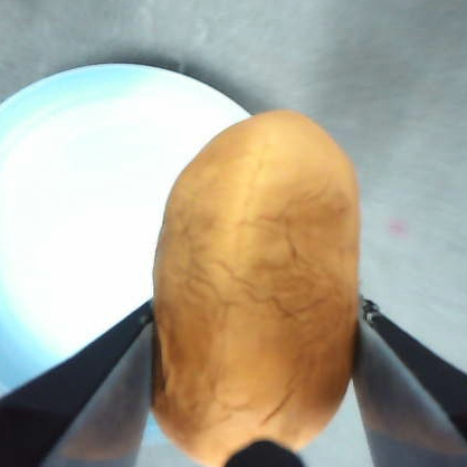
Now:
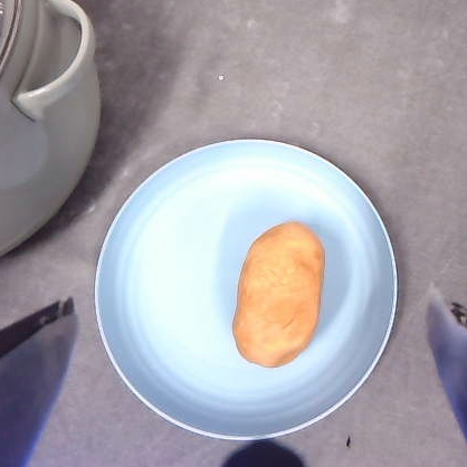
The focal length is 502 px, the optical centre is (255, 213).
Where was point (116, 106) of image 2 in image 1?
out of view
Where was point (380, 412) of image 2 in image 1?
hidden
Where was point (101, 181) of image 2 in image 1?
out of view
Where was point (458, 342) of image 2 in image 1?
on the gripper
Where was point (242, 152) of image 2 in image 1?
[104, 81]
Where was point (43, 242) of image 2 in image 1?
out of view
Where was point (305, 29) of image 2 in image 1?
out of view
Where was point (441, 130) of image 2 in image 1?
[362, 27]
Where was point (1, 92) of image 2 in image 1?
out of view
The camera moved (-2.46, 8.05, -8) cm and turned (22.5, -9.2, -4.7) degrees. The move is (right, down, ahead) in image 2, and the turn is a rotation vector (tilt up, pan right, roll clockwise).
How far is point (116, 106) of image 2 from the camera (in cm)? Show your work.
Same point in image 1: out of view, so can't triangulate
Depth by eye: about 41.3 cm
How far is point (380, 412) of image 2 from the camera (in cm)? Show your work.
Same point in image 1: hidden, so can't triangulate
Depth by eye: about 32.5 cm
